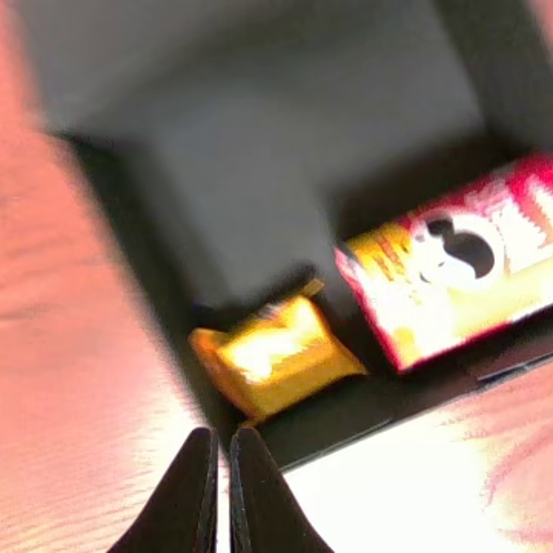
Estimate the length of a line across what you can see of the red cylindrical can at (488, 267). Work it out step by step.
Real size ~ 6.1 cm
Endpoints: (456, 194), (512, 320)
Size in the image = sqrt((512 - 456)**2 + (320 - 194)**2) = 138 px
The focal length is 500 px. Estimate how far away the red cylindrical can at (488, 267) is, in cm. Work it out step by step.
Distance from the camera = focal length * real size / size in the image = 500 * 6.1 / 138 = 22.1 cm
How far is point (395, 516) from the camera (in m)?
0.297
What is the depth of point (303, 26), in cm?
27.1
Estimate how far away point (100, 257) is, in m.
0.300
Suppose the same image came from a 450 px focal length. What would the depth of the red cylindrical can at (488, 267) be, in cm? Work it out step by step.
Distance from the camera = focal length * real size / size in the image = 450 * 6.1 / 138 = 19.9 cm
